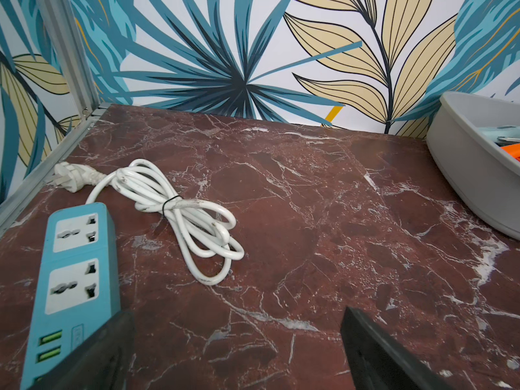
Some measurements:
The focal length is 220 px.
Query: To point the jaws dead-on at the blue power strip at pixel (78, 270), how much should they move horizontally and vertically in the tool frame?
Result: 13.0 cm left, 4.4 cm down.
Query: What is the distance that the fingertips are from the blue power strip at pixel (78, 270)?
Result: 15.4 cm.
